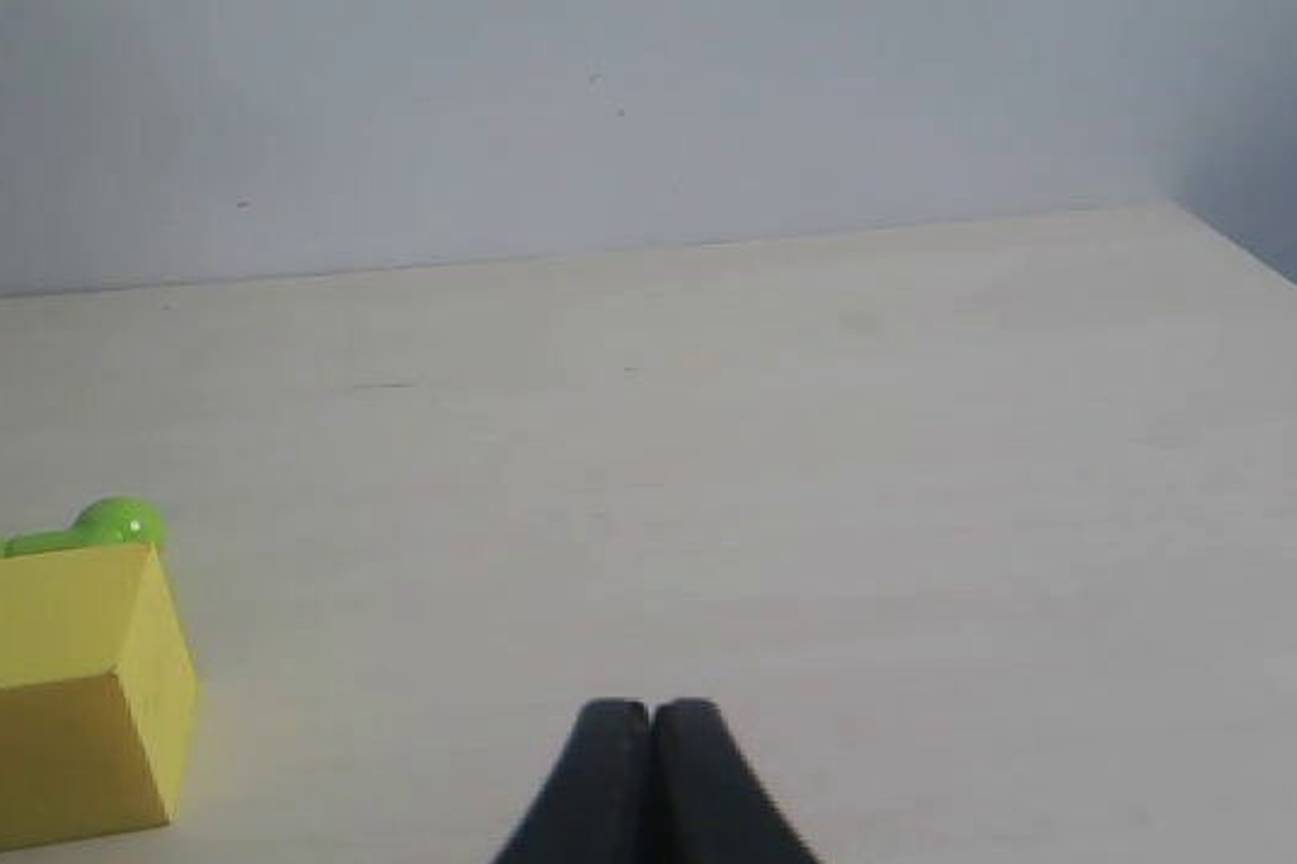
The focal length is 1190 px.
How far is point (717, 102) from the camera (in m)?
0.66
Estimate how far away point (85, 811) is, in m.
0.34
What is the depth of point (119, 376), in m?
0.59
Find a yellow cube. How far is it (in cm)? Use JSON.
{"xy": [39, 698], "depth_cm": 31.7}
